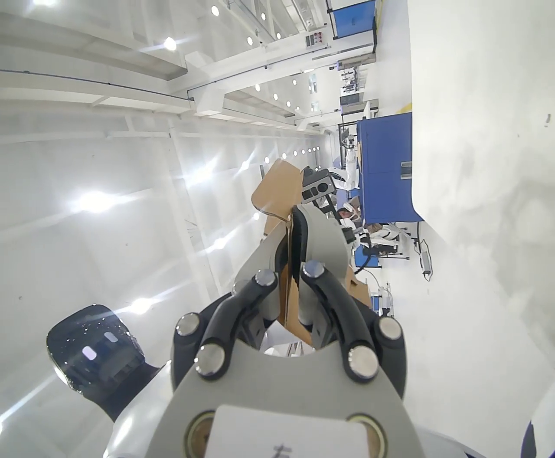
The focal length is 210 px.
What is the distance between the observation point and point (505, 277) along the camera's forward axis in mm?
242

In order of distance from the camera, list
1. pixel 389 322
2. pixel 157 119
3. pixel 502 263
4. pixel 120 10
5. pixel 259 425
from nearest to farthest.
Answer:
pixel 259 425 < pixel 389 322 < pixel 502 263 < pixel 120 10 < pixel 157 119

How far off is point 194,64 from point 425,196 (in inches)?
220.52

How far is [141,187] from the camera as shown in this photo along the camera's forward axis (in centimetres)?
388.6

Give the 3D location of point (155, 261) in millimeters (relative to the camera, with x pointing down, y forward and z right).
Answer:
(858, 4110, -2727)

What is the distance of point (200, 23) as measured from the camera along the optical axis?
4.320m

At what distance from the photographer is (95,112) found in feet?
10.464

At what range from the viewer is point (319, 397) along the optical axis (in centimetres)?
5.3

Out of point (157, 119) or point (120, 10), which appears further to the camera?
point (157, 119)

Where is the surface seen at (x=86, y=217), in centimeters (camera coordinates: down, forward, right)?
(-4.0, 311.1, -331.2)

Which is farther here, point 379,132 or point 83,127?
point 83,127

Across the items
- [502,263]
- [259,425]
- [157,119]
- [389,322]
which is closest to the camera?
[259,425]

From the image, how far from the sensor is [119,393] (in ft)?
1.370

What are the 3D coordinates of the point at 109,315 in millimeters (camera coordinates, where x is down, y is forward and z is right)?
(251, 502, -474)

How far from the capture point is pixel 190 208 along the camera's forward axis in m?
4.781

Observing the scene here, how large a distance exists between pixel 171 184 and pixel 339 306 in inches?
201.24

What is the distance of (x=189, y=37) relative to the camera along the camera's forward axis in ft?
13.543

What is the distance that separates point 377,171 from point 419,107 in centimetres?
73.1

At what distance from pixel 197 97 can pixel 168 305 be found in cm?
461.8

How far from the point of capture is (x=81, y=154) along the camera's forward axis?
304.1 centimetres

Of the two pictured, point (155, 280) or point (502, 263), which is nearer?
point (502, 263)

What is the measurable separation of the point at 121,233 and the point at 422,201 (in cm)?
455.7

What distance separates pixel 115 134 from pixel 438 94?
476.3cm
